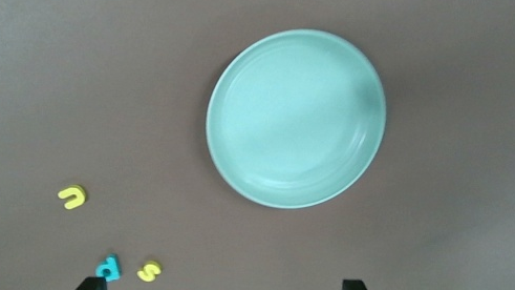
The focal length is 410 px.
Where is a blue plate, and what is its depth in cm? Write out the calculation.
Location: (296, 116)
Endpoints: (207, 118), (384, 118)
Span in pixels = 384 − 207 = 177 px
Physical span ≈ 19.6 cm
Distance = focal length × physical span / span in pixels = 410 × 19.6 / 177 = 45.4 cm
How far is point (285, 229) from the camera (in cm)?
50.6
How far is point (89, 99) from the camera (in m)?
0.426
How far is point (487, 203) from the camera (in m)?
0.536
